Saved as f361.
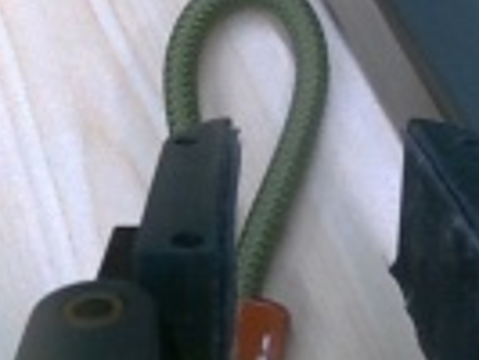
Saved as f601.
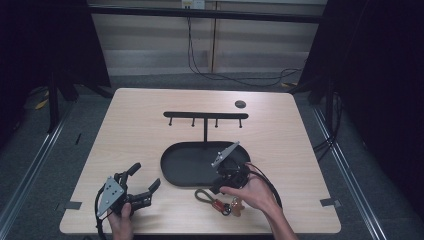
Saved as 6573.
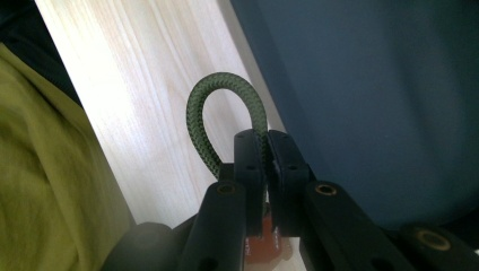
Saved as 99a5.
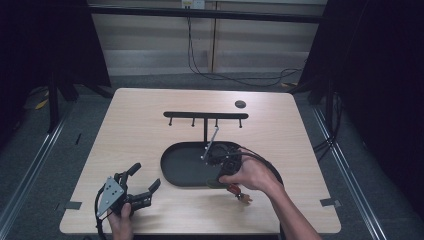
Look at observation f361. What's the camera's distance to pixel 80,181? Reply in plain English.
Measured from the camera, pixel 80,181 is 16.7 centimeters away.
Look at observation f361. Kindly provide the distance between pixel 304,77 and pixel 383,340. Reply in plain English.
A string stretched from pixel 304,77 to pixel 383,340 would measure 5.4 centimeters.
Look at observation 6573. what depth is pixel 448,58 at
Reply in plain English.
The camera is separated from pixel 448,58 by 16.3 centimeters.
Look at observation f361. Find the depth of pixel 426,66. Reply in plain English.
Looking through the camera, pixel 426,66 is about 15.5 centimeters away.
